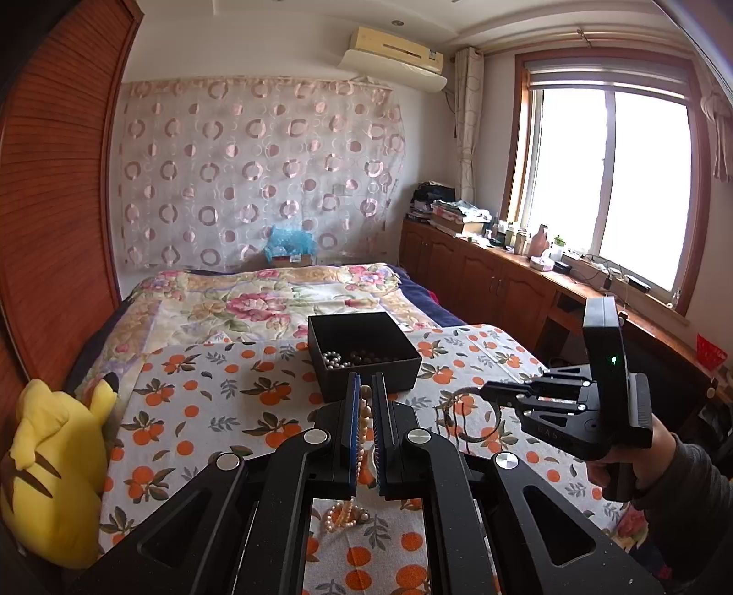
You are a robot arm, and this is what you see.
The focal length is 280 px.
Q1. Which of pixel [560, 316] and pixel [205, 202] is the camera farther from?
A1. Pixel [205, 202].

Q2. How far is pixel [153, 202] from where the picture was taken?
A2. Around 1.50 m.

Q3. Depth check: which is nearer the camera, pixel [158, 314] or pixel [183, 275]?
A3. Pixel [158, 314].

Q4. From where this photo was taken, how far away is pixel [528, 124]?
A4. Around 1.54 m.

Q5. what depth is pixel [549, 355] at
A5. Around 1.46 m.

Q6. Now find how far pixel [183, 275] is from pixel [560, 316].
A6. Around 1.94 m.

